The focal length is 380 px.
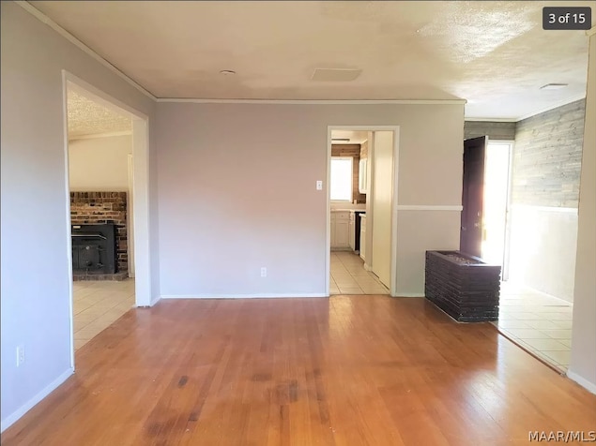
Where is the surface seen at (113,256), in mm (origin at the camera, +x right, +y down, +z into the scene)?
(-2859, 515, 5929)

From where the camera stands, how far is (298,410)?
2.31 meters

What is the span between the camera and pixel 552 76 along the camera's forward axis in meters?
3.64

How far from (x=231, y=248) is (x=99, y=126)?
2836 mm

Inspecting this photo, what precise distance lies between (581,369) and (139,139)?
14.6 feet

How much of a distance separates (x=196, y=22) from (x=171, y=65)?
3.09ft

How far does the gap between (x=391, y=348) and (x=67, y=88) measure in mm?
3193

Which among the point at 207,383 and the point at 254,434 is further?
the point at 207,383

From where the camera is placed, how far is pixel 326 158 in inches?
183

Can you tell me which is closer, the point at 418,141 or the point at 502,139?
the point at 418,141

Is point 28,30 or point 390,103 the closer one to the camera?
point 28,30

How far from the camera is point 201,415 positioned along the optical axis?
7.42 ft

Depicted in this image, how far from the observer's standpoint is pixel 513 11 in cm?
230

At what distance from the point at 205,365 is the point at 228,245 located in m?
1.95

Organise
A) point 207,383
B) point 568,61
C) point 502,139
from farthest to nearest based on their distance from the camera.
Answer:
point 502,139 → point 568,61 → point 207,383

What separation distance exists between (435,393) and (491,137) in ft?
14.9

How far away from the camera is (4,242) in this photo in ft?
6.78

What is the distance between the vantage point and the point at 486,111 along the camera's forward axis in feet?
17.1

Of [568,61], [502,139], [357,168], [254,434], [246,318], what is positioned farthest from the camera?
[357,168]

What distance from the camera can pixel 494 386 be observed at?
2.62m

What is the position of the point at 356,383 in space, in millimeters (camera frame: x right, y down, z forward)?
(401, 1110, 2644)

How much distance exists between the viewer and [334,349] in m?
3.21

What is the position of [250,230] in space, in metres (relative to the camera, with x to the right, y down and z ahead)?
(-0.59, 0.10, 4.69)
